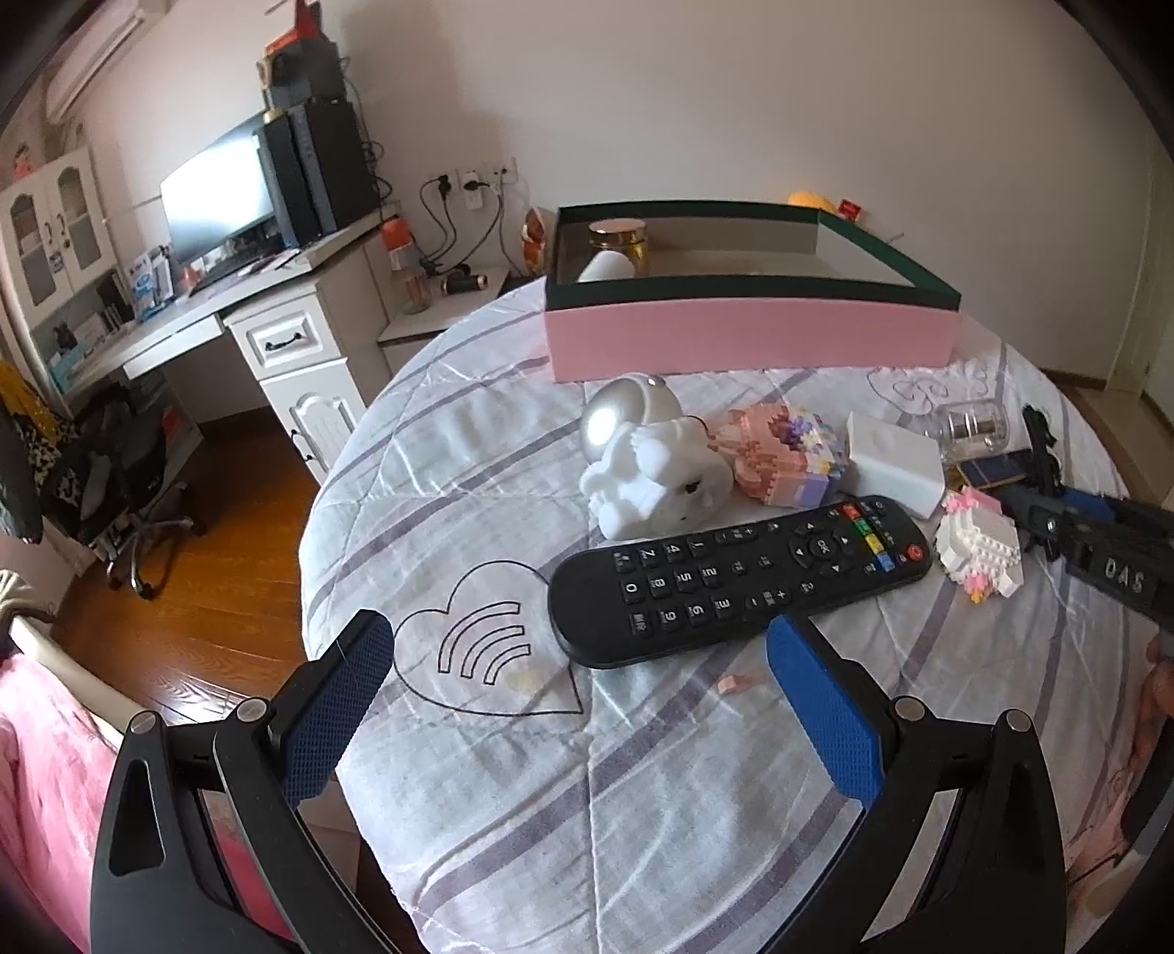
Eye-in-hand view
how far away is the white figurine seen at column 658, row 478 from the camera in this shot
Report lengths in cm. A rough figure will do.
Roughly 14 cm.

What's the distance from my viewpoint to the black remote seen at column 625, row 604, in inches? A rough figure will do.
Roughly 5 in.

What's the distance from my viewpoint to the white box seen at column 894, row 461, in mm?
Roughly 156 mm.

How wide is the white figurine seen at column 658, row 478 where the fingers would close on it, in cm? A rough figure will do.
Roughly 5 cm.

